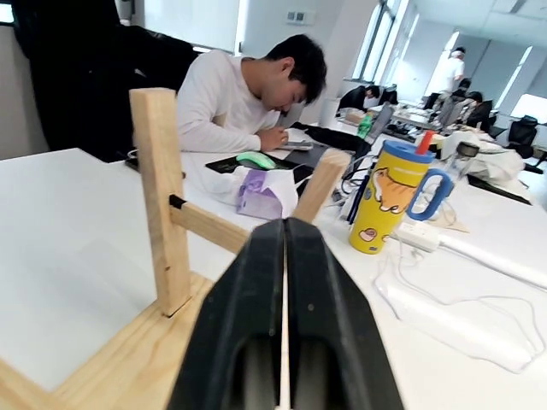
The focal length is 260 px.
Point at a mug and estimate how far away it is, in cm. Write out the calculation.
Pixel: (402, 172)
Edges: (365, 189), (431, 216)
Apparent size = sqrt((431 - 365)**2 + (216 - 189)**2) = 71 px
Physical size ~ 12.3 cm
Depth = focal length * physical size / apparent size = 260 * 12.3 / 71 = 45.0 cm
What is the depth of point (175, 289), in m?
0.276
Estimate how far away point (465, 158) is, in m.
0.708
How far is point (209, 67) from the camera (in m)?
0.829
